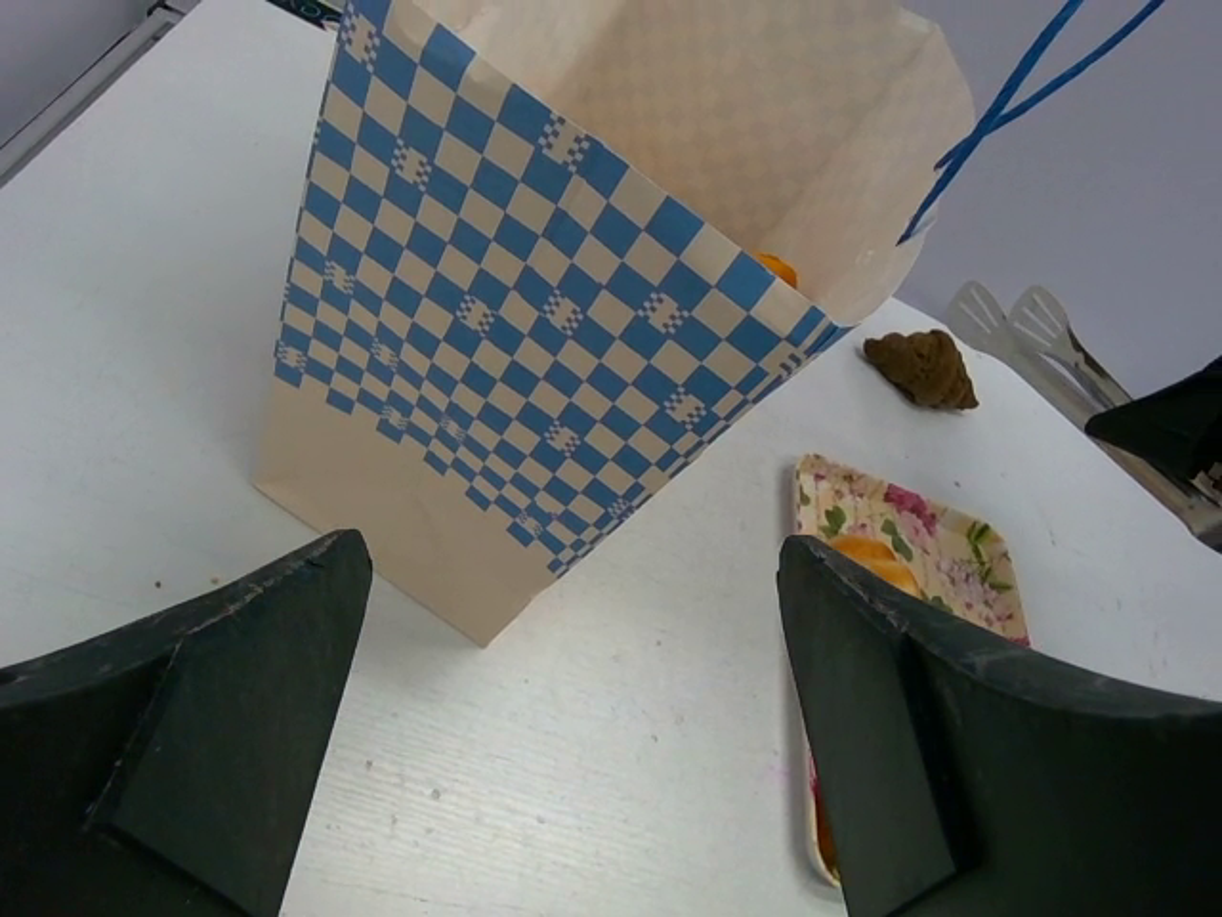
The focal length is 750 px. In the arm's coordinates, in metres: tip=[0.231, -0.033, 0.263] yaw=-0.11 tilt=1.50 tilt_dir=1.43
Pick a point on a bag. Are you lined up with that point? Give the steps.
Bag: at (531, 314)
Going straight down, the gripper lands at: (341, 789)
Error right in the picture ≈ 0.000 m
Error up in the picture ≈ 0.096 m
Picture right, in the arm's axes = (cos(yaw), sin(yaw)) = (cos(-0.11), sin(-0.11)) = (0.994, -0.110)
Picture up, in the arm's axes = (-sin(yaw), cos(yaw)) = (0.110, 0.994)
Move = error right × picture right + error up × picture up = 0.000 × (0.994, -0.110) + 0.096 × (0.110, 0.994) = (0.011, 0.095) m
New position = tip + move = (0.231, -0.033) + (0.011, 0.095) = (0.242, 0.062) m
Distance to move = √(0.011² + 0.095²) = 0.096 m
Lined up (within 0.02 m)? 0.096 ≥ 0.02, so no
